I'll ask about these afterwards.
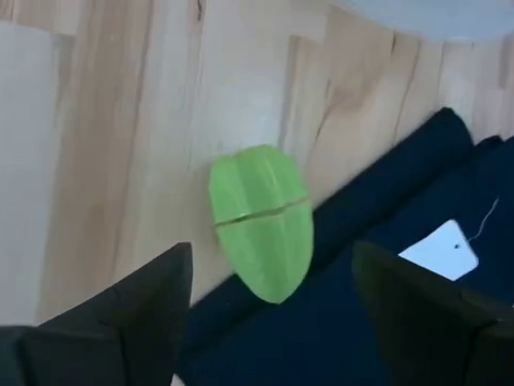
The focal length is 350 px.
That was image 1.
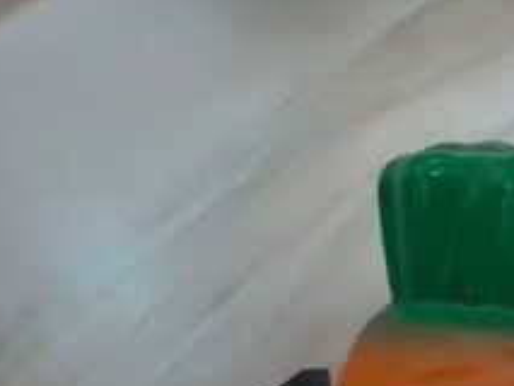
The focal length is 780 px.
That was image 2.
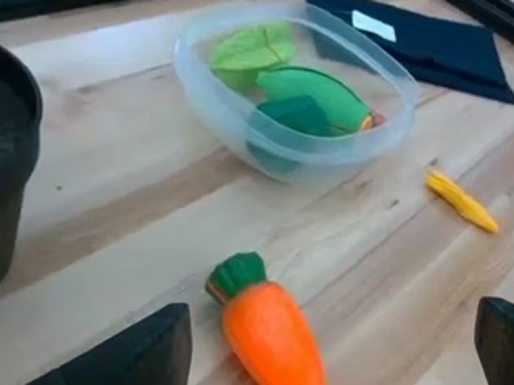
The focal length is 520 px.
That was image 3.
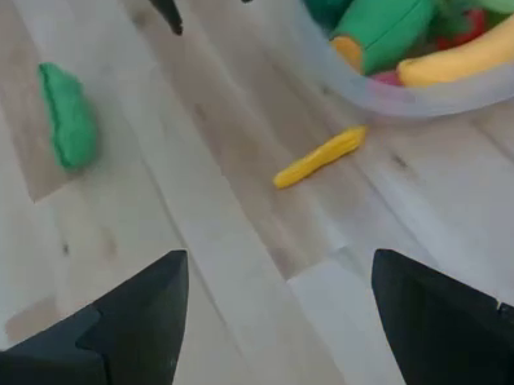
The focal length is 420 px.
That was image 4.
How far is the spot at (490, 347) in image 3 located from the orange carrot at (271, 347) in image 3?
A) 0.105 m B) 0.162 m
B)
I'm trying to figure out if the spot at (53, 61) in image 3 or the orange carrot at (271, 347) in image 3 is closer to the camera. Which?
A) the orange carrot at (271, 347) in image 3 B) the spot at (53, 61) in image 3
A)
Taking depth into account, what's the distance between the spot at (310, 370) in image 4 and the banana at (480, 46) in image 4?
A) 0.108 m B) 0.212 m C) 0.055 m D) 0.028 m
B)
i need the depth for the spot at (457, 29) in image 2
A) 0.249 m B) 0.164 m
B)
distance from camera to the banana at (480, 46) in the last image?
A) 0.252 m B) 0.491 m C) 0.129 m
A)
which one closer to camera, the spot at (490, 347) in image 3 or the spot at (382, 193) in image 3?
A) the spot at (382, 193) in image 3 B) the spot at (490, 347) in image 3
B)
